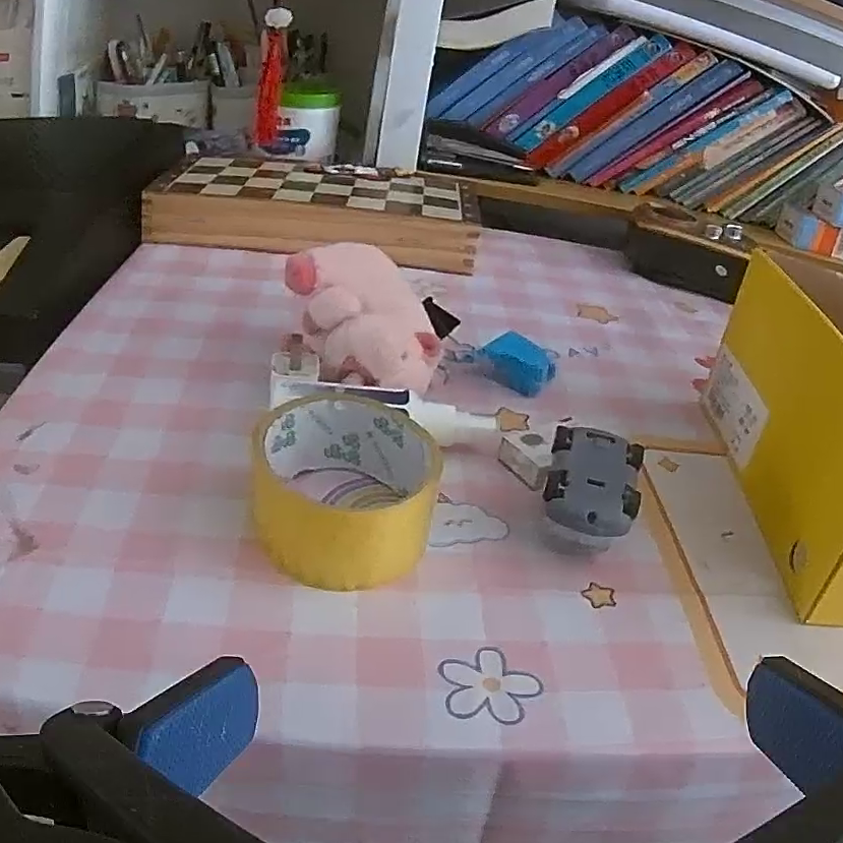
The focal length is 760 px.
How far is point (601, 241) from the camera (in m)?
0.784
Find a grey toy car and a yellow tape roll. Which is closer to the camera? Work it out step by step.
Grey toy car: at (591, 492), depth: about 33.4 cm
Yellow tape roll: at (343, 470), depth: about 37.6 cm
Depths: 33.4 < 37.6
Answer: grey toy car
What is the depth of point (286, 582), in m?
0.307
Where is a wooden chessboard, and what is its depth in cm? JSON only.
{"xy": [258, 203], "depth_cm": 55.8}
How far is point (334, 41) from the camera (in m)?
0.810
